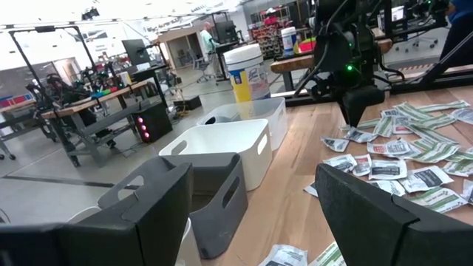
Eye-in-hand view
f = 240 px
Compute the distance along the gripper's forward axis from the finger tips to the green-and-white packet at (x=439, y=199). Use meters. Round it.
About 0.15 m along the axis.
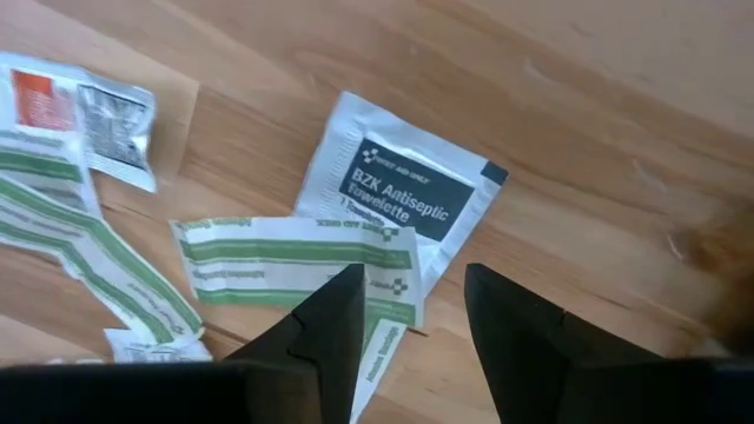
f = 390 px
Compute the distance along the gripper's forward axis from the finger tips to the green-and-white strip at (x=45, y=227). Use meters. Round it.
About 0.03 m along the axis.
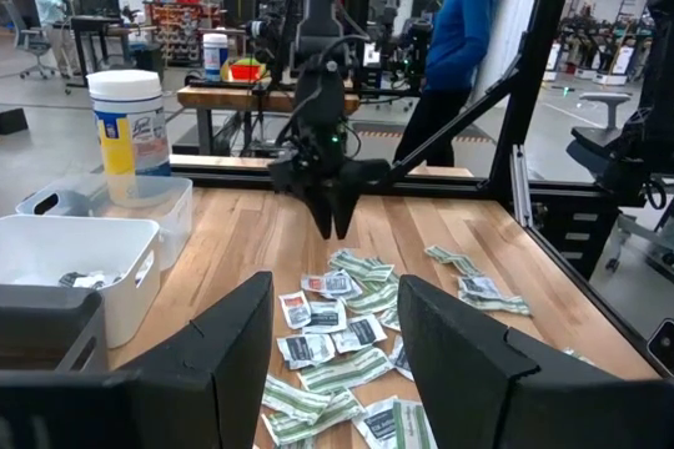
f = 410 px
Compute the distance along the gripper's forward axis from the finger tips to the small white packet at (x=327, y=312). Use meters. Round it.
About 0.31 m along the axis.
